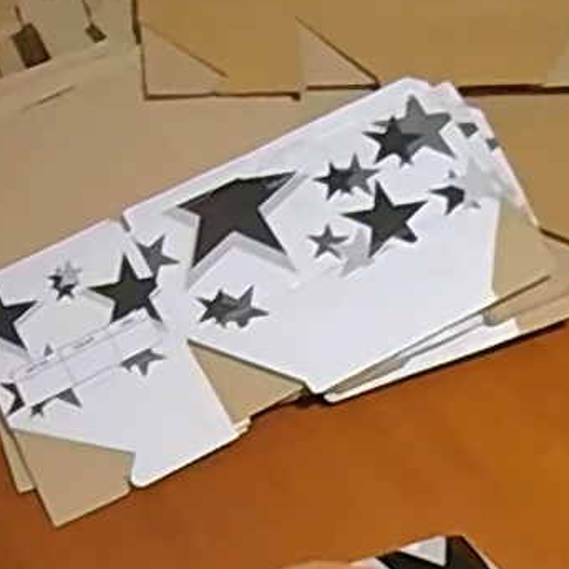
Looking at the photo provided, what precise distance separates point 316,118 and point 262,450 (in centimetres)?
28.0

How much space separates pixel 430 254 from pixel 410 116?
120 mm

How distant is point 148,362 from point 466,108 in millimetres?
333

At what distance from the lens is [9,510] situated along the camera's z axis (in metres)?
0.649

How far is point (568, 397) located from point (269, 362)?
0.218 meters

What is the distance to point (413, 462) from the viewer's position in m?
0.689

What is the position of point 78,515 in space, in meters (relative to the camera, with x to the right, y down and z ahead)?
(-0.141, 0.158, 0.648)

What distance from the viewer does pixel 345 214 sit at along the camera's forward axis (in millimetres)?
758

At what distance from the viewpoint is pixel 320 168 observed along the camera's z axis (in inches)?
30.26

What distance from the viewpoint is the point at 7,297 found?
715 millimetres

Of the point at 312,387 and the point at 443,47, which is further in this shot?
the point at 443,47

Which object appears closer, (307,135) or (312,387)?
(312,387)

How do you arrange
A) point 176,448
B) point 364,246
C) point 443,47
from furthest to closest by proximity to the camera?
point 443,47, point 364,246, point 176,448

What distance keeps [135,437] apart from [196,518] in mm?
72

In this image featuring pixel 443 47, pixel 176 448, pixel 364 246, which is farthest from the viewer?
pixel 443 47

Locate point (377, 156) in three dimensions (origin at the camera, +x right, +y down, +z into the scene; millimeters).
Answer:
(73, -101, 779)

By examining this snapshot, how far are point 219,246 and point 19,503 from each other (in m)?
0.240

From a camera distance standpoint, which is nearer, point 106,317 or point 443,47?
point 106,317

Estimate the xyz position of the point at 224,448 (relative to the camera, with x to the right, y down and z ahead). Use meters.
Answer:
(-0.042, 0.116, 0.680)

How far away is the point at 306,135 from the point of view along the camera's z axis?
783mm

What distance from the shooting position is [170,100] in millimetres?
790

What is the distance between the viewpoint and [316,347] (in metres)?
0.708

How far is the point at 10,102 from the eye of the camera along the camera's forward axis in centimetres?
78.9
